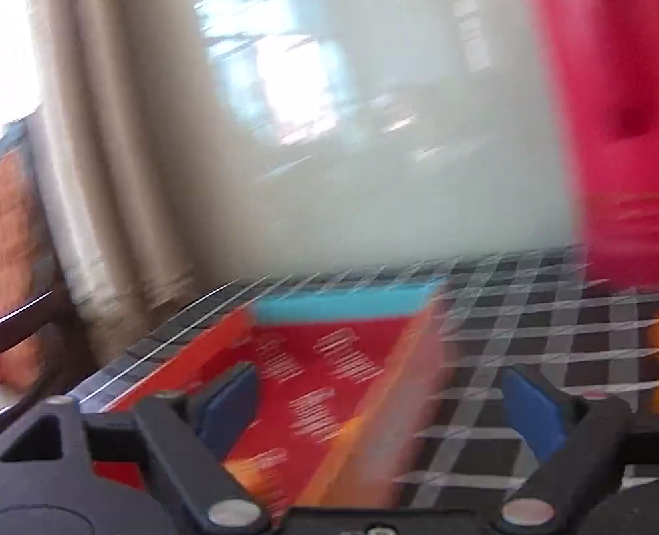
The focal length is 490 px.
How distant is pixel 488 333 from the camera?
357mm

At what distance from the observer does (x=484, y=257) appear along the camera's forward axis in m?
0.512

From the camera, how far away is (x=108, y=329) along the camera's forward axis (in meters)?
0.690

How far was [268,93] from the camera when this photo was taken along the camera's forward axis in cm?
60.9

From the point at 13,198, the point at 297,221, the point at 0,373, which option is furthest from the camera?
the point at 0,373

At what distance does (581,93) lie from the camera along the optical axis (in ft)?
1.028

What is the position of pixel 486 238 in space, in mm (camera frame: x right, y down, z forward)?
(172, -32, 529)

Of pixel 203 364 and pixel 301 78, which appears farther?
pixel 301 78

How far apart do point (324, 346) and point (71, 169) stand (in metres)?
0.476

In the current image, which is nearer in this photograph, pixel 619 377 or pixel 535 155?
pixel 619 377

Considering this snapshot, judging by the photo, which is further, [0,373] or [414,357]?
[0,373]

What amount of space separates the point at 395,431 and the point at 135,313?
0.544 metres

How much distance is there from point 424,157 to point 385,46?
13.4cm

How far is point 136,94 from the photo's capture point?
667 millimetres

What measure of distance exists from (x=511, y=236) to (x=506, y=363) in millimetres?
239

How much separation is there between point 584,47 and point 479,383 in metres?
0.238

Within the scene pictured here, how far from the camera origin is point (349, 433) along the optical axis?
201 mm

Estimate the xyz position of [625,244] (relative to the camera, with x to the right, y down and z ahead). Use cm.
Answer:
(22.5, -1.6, 33.1)

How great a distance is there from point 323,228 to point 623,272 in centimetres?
38.2

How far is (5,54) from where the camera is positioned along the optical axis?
3.615 ft

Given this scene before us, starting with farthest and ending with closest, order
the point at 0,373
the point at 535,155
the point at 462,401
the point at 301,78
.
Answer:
1. the point at 0,373
2. the point at 301,78
3. the point at 535,155
4. the point at 462,401

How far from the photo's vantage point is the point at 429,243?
22.34 inches

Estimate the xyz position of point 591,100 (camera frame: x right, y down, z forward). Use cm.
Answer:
(18.4, -11.9, 30.4)
